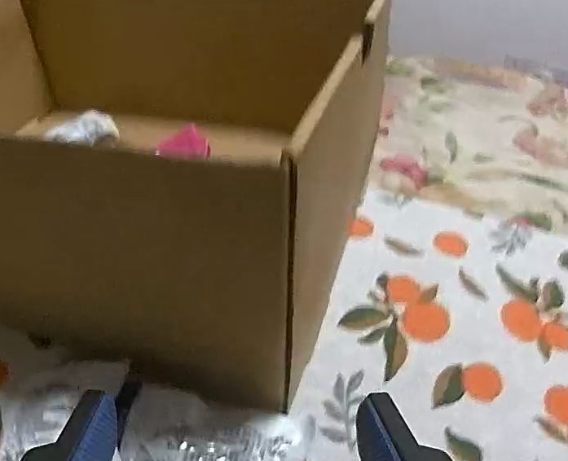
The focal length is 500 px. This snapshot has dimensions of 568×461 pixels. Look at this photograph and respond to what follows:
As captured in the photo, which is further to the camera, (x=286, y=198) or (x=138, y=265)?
(x=138, y=265)

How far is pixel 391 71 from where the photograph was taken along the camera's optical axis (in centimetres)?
116.4

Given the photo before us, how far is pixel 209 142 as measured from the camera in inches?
14.28

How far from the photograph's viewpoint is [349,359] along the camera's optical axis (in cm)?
22.0

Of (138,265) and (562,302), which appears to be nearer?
(138,265)

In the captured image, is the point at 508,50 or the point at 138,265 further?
the point at 508,50

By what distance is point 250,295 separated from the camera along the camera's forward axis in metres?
0.146

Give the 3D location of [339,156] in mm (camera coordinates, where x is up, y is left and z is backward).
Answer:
(27, -20, -181)

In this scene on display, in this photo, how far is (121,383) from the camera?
0.186 meters

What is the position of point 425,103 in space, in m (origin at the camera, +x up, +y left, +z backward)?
(0.285, -0.318, -1.066)

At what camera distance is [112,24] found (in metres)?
0.352

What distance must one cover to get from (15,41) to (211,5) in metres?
0.174

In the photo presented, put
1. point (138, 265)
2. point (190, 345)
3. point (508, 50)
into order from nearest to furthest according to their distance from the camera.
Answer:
point (138, 265)
point (190, 345)
point (508, 50)

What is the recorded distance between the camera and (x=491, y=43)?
1.794 metres

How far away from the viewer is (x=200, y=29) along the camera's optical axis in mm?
338

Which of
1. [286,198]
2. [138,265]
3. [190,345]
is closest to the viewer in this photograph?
[286,198]

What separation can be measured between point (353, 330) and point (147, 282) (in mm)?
112

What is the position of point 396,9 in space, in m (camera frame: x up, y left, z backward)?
(0.878, -0.458, -1.827)

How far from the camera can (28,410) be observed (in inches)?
6.95

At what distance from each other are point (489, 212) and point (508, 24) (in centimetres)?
137.1

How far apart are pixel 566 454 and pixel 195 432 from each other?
158 mm

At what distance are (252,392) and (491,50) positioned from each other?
2.005 m

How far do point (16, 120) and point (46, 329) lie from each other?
24.3cm
